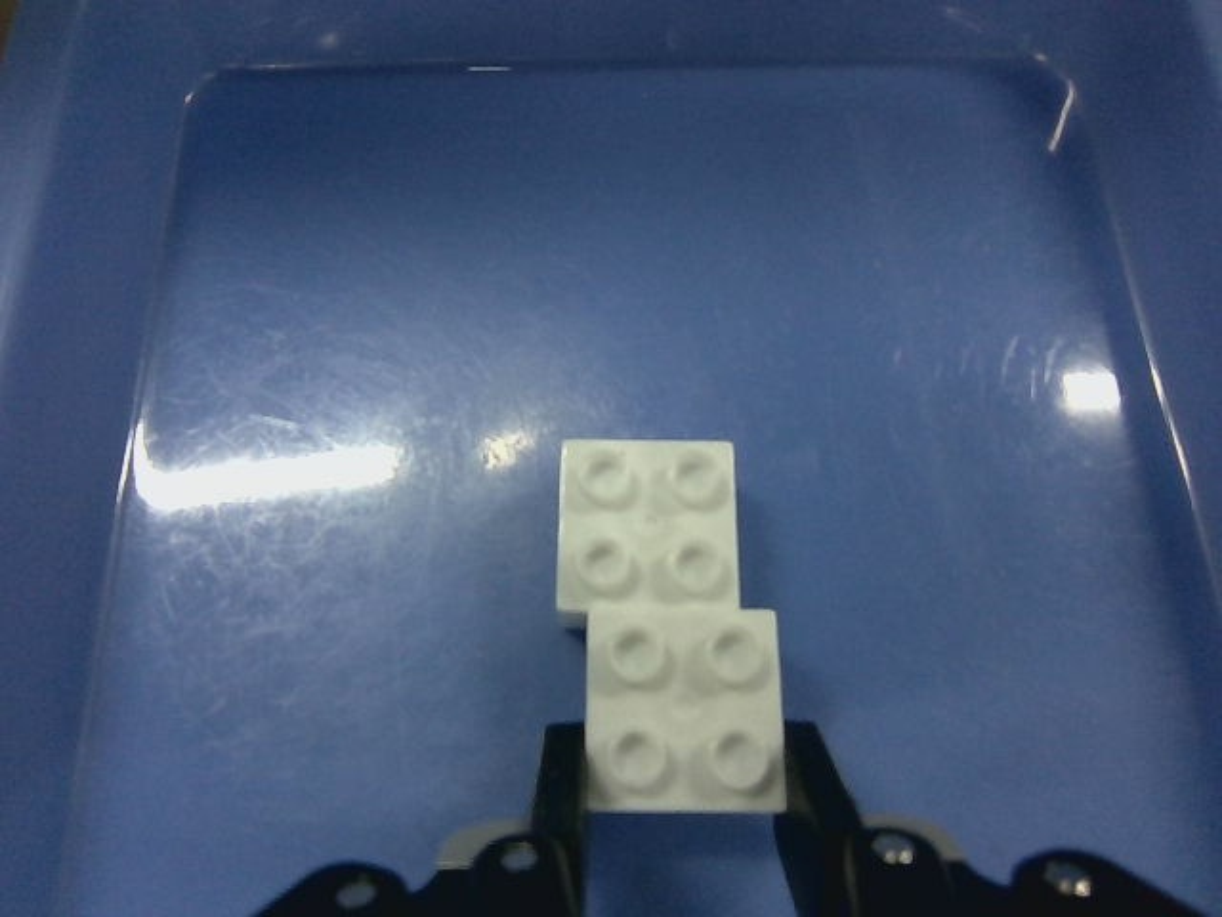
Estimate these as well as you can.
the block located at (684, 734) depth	142mm
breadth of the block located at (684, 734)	31mm
